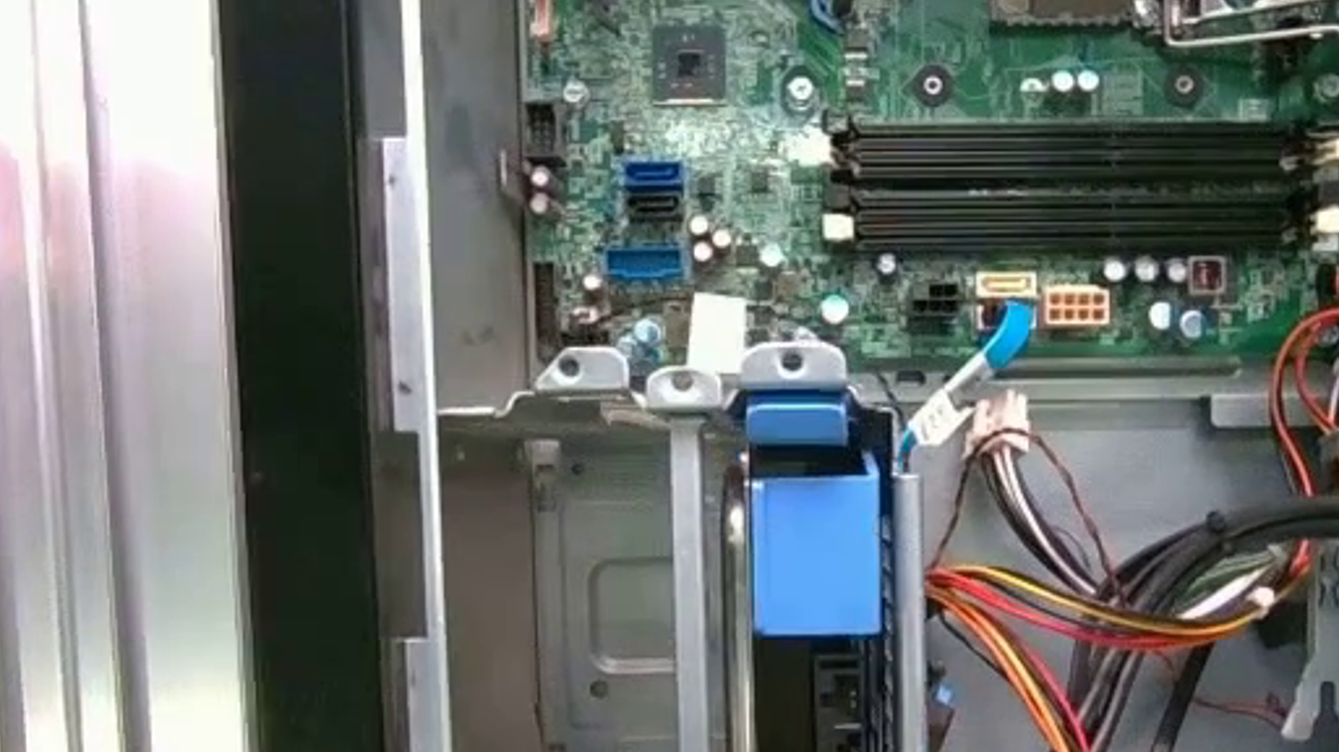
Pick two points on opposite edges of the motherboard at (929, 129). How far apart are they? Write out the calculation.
Actual size ≈ 23.6 cm
Endpoints: (525, 129), (1337, 129)
Size in the image = 1337 − 525 = 812 px
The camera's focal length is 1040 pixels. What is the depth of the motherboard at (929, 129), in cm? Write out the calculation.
Depth = focal length × actual size ÷ size in the image = 1040 × 23.6 ÷ 812 = 30.2 cm
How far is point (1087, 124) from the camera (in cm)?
30.5
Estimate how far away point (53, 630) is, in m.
0.327
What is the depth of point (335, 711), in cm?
15.5
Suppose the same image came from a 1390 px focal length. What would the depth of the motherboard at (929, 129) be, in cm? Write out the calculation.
Depth = focal length × actual size ÷ size in the image = 1390 × 23.6 ÷ 812 = 40.4 cm
